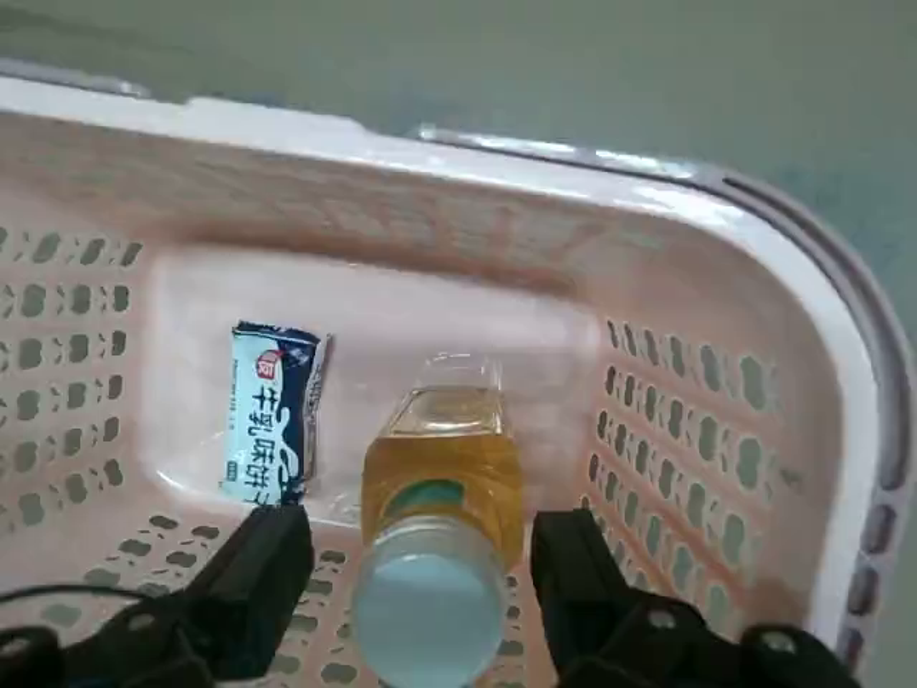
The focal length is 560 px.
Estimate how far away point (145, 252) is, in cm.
27.2
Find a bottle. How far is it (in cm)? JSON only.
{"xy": [440, 516], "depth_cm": 14.1}
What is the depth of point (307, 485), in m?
0.288
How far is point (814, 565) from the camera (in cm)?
12.3
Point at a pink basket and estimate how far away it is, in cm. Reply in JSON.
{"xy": [702, 354], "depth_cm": 17.3}
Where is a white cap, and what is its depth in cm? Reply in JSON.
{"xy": [431, 586], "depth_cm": 12.7}
